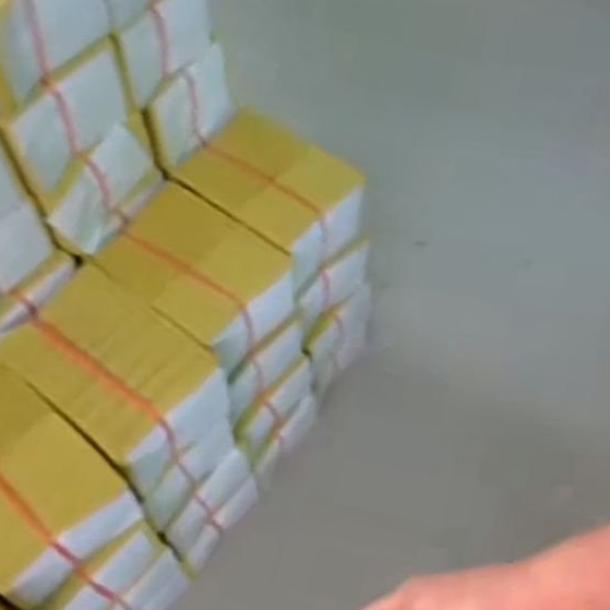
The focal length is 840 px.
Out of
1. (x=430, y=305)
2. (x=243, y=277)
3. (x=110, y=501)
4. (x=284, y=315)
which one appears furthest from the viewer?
(x=430, y=305)

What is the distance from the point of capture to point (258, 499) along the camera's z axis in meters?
1.29

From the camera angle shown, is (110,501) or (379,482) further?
(379,482)

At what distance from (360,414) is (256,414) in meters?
0.33

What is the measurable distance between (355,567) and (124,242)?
0.61m

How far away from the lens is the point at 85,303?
0.99 meters

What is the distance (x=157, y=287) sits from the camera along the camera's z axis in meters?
1.01

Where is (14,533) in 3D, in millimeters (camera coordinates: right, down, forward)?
(-292, 229, 852)

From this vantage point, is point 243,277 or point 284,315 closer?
point 243,277

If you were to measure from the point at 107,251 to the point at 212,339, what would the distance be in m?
0.18

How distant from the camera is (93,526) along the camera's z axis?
0.90m

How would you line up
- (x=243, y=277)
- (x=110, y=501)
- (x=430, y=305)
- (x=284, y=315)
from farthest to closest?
(x=430, y=305), (x=284, y=315), (x=243, y=277), (x=110, y=501)

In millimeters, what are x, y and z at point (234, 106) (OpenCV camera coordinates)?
(-98, -275, 1155)

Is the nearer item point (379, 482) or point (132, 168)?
point (132, 168)

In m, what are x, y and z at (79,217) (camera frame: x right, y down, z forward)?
(-0.291, -0.113, 1.078)

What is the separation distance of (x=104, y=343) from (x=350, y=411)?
23.03 inches

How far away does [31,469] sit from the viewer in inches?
34.78

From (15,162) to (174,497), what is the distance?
17.55 inches

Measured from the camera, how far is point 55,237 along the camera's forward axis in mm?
995

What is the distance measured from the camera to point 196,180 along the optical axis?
1.10 meters

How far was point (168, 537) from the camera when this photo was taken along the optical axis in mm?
1086

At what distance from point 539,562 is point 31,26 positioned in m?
0.68

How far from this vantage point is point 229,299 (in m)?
1.00
